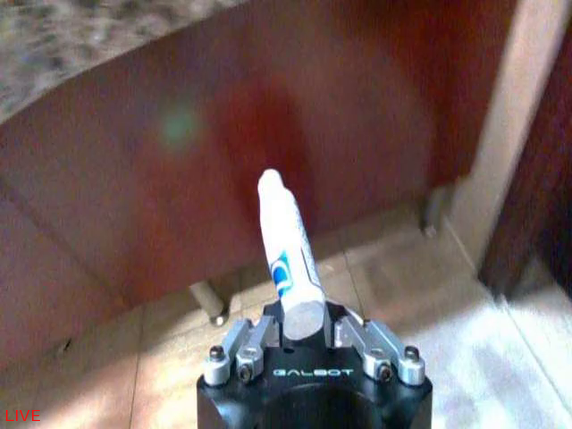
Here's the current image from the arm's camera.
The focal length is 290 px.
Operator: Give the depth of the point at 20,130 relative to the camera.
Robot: 375 mm.
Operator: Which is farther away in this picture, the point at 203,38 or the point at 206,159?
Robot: The point at 206,159.
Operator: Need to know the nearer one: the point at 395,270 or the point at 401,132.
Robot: The point at 401,132.
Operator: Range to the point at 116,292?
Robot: 595 mm.
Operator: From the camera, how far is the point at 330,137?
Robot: 495 mm.
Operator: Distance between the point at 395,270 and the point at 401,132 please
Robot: 345 mm.
